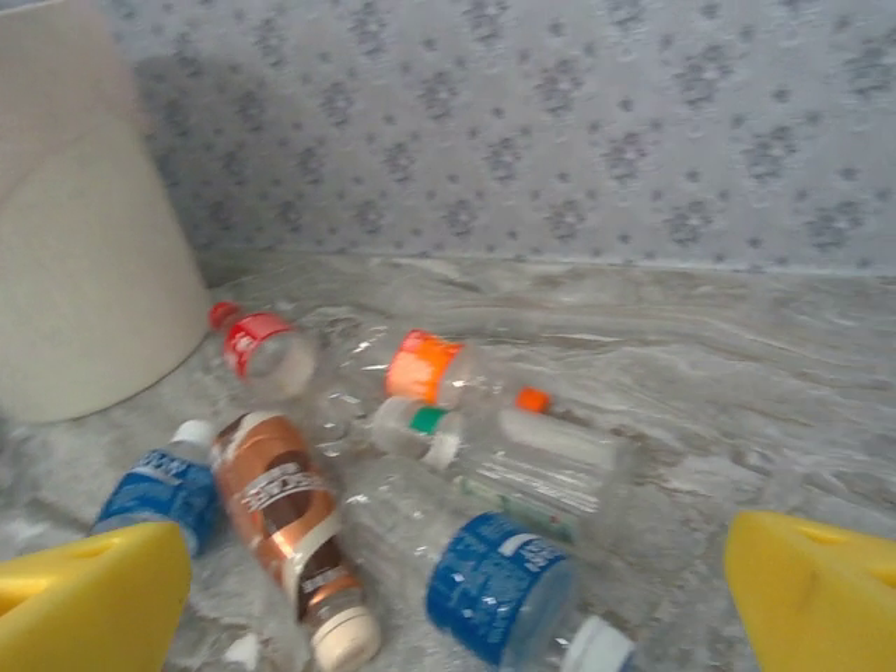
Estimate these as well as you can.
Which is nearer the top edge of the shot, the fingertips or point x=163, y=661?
The fingertips
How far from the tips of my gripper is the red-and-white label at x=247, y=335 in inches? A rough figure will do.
Approximately 15 inches
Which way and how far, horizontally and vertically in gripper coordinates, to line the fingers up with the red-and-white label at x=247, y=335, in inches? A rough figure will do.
6 inches to the left / 5 inches down
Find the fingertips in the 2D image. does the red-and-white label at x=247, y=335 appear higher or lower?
Higher
